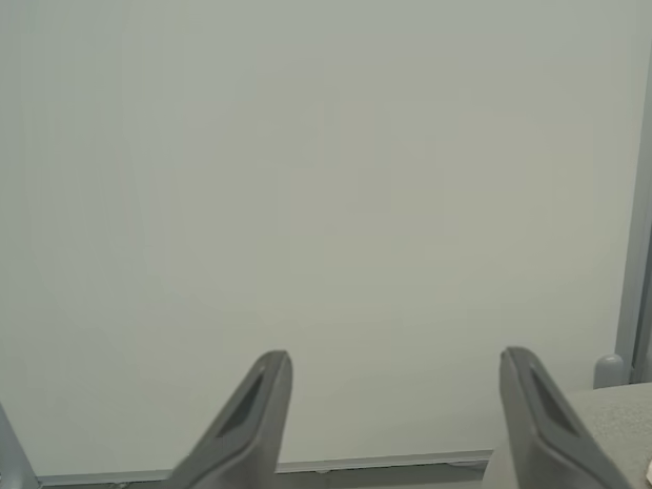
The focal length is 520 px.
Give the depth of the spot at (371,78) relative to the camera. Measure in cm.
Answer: Close to 63.6cm.
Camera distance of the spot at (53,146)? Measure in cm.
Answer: 69.7cm from the camera.
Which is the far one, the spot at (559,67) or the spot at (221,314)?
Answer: The spot at (221,314) is further away.
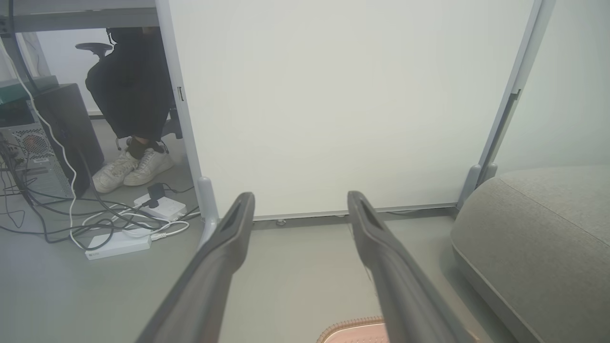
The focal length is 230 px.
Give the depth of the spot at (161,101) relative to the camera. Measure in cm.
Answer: Close to 112.6cm.
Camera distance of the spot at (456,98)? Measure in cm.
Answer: 70.2cm from the camera.
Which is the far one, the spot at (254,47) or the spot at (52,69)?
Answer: The spot at (52,69) is further away.
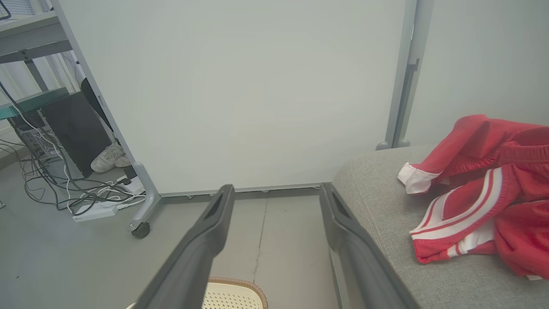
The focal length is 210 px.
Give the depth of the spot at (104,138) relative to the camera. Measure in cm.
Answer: Close to 163.7cm.
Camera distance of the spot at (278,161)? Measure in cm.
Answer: 81.3cm from the camera.
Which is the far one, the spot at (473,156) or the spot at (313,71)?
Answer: The spot at (313,71) is further away.
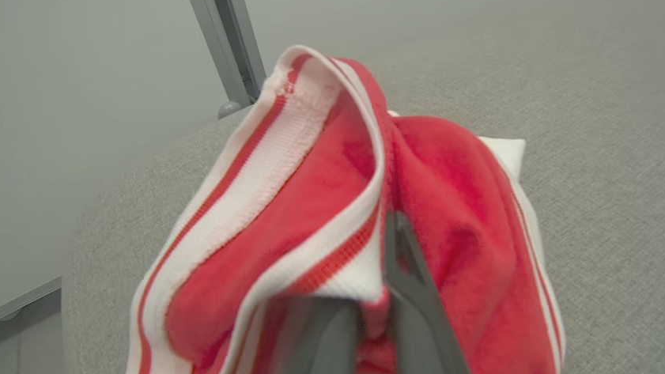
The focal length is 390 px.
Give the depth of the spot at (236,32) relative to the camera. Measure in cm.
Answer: Close to 57.9cm.
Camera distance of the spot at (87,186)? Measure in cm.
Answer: 58.8cm from the camera.
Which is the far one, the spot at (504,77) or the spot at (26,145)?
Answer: The spot at (26,145) is further away.
